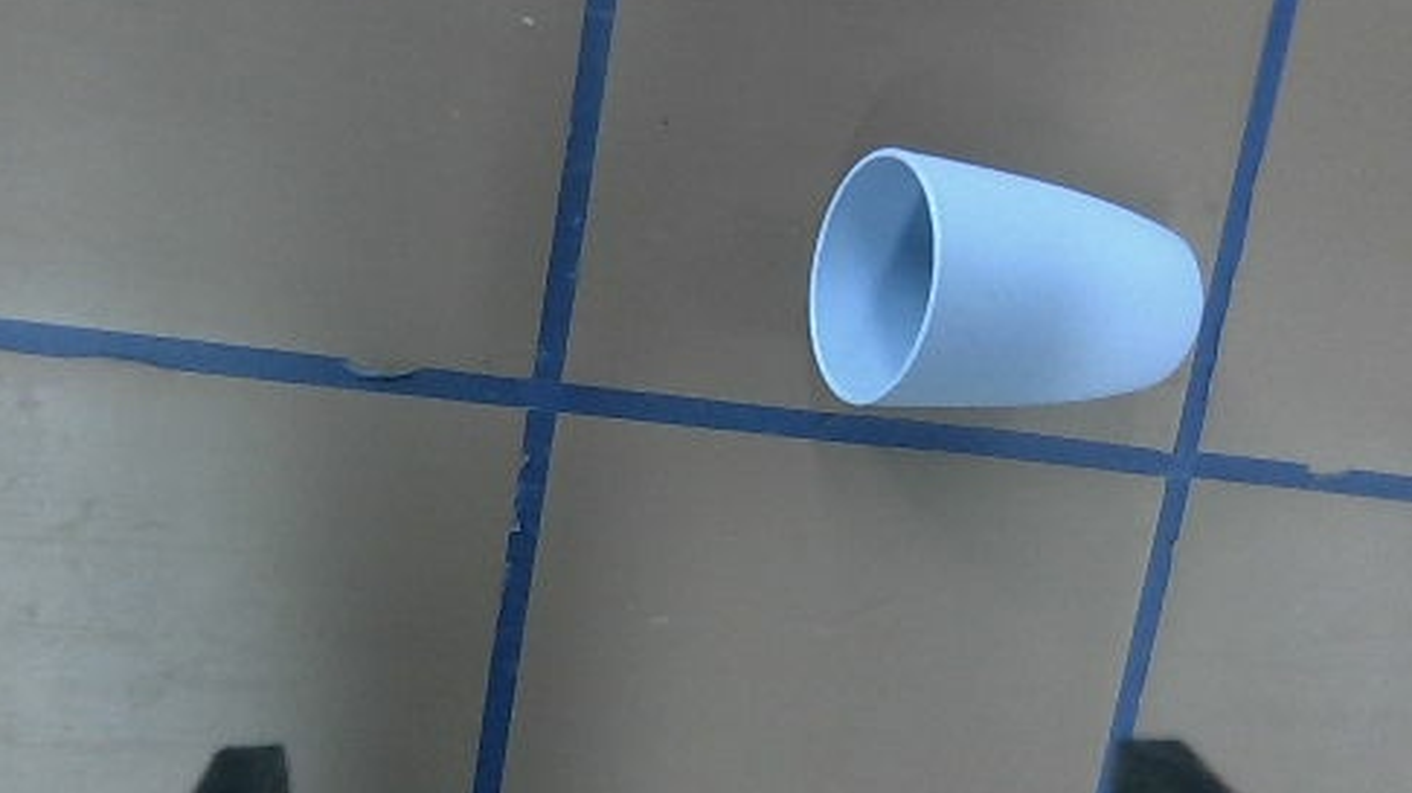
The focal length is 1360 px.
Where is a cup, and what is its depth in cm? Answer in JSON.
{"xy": [971, 286], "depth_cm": 38.9}
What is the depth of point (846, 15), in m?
0.441
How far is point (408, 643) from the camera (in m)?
0.450
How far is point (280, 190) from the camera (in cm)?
41.5
